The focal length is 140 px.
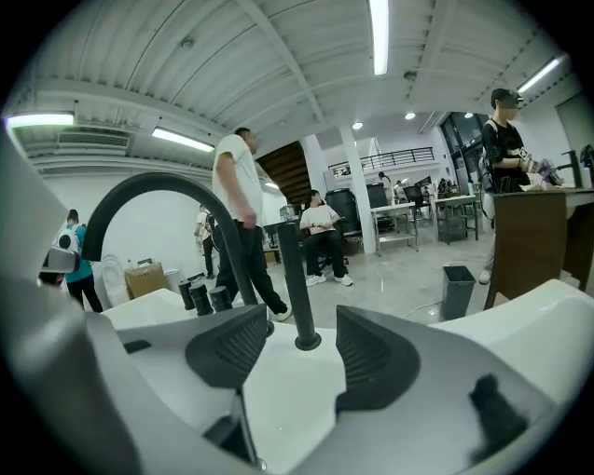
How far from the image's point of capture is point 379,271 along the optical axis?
5.527 feet

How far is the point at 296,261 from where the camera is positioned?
0.183 metres

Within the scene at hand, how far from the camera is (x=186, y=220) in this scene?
118.20 inches

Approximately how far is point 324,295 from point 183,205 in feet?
12.261

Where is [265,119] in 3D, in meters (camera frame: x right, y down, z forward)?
(-0.636, -2.337, 2.285)

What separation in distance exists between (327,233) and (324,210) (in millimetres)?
420

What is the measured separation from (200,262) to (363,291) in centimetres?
359.4

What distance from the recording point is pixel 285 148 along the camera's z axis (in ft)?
11.000

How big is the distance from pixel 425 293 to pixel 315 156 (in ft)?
12.642

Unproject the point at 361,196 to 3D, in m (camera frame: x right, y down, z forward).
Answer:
(1.166, -0.738, 2.374)

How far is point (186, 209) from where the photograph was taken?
299.2cm

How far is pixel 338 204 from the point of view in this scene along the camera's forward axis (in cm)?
288.5

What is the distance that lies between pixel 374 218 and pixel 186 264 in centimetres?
417.7

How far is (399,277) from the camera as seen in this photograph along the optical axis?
4.603 ft

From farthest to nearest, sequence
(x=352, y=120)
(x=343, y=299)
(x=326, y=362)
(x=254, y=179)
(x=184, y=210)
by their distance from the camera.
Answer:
(x=184, y=210) → (x=352, y=120) → (x=343, y=299) → (x=254, y=179) → (x=326, y=362)

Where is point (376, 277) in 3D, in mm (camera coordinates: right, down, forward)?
(973, 489, 1565)

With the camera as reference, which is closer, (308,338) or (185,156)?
(308,338)

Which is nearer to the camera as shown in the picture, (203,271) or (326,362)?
(326,362)

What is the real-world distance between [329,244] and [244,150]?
1366 mm

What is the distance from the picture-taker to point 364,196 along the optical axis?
2.354 m

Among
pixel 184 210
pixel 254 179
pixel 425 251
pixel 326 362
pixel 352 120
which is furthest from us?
pixel 184 210

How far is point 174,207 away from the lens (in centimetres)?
272.9

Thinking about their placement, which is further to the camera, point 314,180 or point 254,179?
point 314,180
